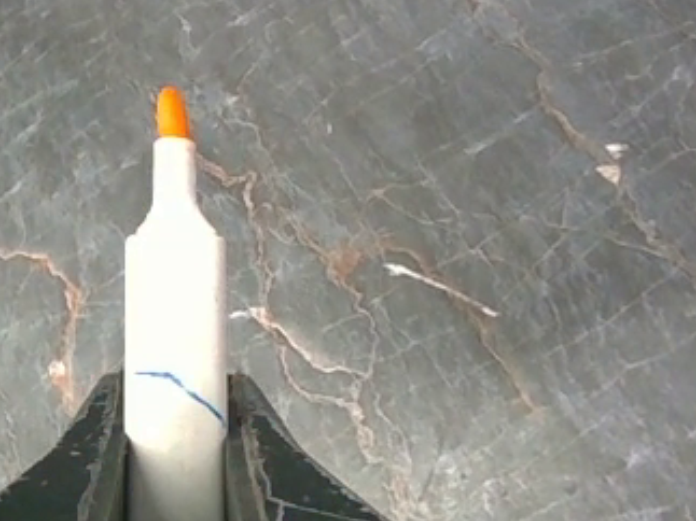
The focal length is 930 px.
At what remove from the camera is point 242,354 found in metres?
0.26

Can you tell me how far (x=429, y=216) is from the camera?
0.873ft

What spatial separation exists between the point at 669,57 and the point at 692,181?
0.134 feet

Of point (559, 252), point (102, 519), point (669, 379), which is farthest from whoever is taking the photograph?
point (559, 252)

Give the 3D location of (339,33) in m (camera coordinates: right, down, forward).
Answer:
(-0.004, -0.074, 0.310)

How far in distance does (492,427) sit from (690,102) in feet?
0.34

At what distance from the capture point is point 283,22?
32.0 cm

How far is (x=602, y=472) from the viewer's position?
0.723 feet

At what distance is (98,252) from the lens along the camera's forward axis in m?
0.29

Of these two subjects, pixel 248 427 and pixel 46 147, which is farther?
pixel 46 147

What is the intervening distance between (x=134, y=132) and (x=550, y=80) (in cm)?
13.4

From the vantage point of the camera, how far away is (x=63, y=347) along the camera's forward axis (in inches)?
10.92

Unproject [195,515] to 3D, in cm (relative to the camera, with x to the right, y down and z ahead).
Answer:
(-1.8, 3.0, 10.7)

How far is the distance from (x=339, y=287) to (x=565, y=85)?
8.5 centimetres

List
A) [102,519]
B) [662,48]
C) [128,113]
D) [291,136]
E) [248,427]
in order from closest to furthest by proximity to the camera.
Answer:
1. [102,519]
2. [248,427]
3. [662,48]
4. [291,136]
5. [128,113]

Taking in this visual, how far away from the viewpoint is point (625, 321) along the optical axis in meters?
0.24

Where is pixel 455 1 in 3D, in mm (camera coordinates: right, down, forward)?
(32, -81, 302)

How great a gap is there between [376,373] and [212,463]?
0.14m

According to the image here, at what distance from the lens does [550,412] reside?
0.23 meters

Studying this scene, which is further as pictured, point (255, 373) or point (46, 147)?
point (46, 147)

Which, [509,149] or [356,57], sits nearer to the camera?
[509,149]

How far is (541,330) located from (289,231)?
78 millimetres

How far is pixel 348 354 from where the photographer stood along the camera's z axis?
0.25 metres
